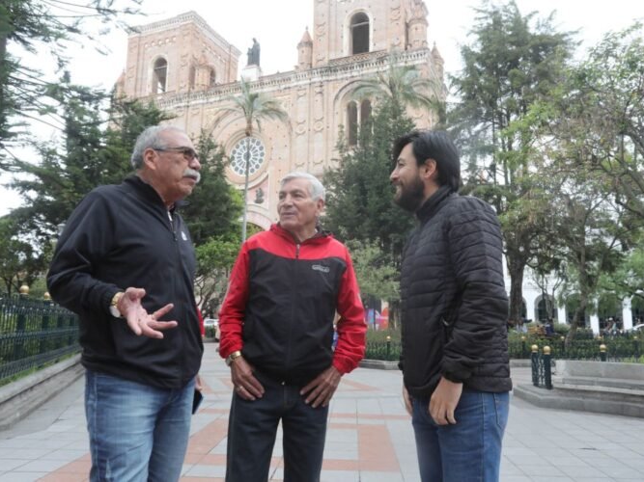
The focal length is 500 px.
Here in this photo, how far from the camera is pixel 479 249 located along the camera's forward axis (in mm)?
1901

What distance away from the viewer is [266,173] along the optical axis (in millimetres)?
35675

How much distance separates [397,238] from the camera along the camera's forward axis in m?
21.9

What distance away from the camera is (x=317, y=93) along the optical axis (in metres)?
34.6

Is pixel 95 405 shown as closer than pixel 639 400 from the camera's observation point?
Yes

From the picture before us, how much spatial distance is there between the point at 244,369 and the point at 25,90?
837cm

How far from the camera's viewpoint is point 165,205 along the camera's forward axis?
226 cm

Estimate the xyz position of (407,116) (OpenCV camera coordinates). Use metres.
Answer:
(4.98, -7.24, 28.81)

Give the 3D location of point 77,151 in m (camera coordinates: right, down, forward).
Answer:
(-5.38, -1.97, 11.20)

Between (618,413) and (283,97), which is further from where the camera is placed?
(283,97)

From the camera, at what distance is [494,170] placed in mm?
22030

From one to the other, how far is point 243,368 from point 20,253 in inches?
851

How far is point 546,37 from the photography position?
70.7 feet

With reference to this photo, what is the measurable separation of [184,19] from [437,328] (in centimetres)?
4433

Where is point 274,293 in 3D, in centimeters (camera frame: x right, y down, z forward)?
(-22, 24, 231)

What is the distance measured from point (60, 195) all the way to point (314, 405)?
10.5 metres

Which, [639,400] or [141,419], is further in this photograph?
[639,400]

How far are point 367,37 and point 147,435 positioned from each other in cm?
3860

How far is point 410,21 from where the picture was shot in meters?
32.8

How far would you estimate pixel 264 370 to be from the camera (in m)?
2.29

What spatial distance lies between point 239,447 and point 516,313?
2124 cm

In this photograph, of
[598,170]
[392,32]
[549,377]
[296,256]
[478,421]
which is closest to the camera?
[478,421]

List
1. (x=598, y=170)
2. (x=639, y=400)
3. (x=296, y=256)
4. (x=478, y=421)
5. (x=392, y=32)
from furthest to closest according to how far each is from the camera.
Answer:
1. (x=392, y=32)
2. (x=598, y=170)
3. (x=639, y=400)
4. (x=296, y=256)
5. (x=478, y=421)
